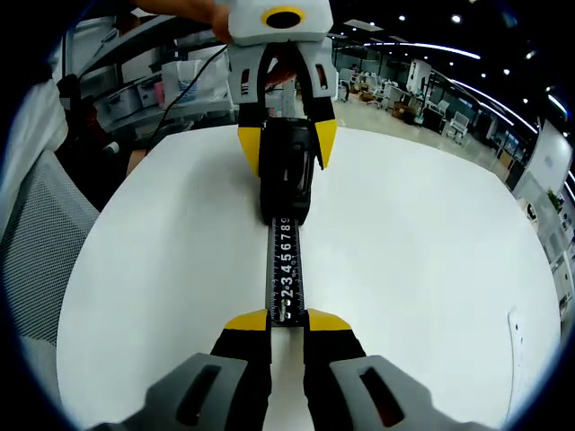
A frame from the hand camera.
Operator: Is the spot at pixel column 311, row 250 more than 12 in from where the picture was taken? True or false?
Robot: False
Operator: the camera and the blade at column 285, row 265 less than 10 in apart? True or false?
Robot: True
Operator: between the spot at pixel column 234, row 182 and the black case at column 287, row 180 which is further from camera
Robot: The spot at pixel column 234, row 182
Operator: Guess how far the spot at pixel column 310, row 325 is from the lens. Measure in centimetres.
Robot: Around 8.5 cm
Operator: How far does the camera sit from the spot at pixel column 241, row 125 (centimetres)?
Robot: Around 14.6 cm
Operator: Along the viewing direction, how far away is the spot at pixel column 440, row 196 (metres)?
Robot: Around 0.242 m
